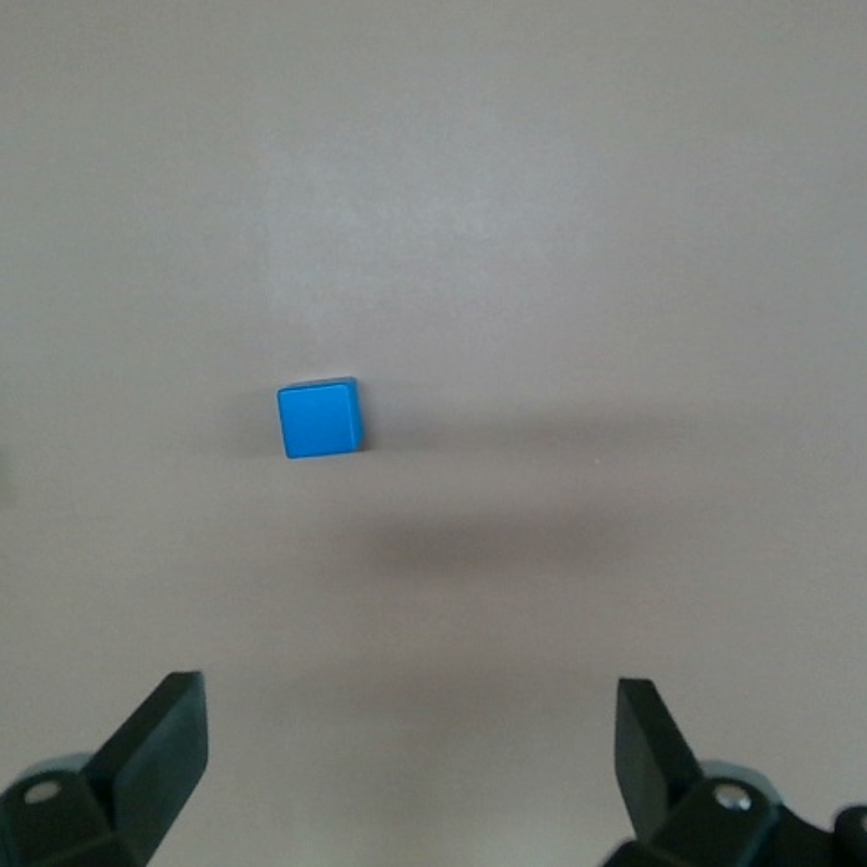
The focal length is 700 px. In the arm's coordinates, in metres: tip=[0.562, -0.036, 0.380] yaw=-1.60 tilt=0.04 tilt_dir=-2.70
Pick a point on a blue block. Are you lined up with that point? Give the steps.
Blue block: at (320, 414)
Where the gripper would land: (436, 439)
Error right in the picture ~ -0.080 m
Error up in the picture ~ 0.027 m
Picture right, in the arm's axes = (cos(yaw), sin(yaw)) = (cos(-1.60), sin(-1.60)) = (-0.029, -1.000)
Picture up, in the arm's axes = (-sin(yaw), cos(yaw)) = (1.000, -0.029)
Move = error right * picture right + error up * picture up = -0.080 * (-0.029, -1.000) + 0.027 * (1.000, -0.029) = (0.029, 0.079) m
New position = tip + move = (0.562, -0.036) + (0.029, 0.079) = (0.591, 0.043) m
Length of the move = sqrt(0.029**2 + 0.079**2) = 0.084 m
Lined up (within 0.02 m)? 0.084 >= 0.02, so no
